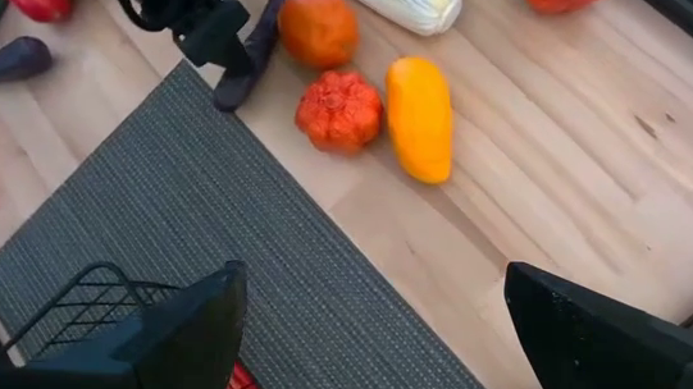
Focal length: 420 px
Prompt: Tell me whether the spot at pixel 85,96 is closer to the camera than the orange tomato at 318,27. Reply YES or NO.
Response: NO

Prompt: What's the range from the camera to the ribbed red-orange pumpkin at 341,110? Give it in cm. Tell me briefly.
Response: Roughly 36.2 centimeters.

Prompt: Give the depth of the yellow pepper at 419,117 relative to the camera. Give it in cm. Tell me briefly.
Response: Estimated at 35.4 centimeters.

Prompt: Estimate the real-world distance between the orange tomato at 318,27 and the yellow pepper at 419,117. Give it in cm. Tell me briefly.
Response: My estimate is 12.1 centimeters.

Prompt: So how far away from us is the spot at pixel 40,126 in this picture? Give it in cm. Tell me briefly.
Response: The spot at pixel 40,126 sits about 49.1 centimeters away.

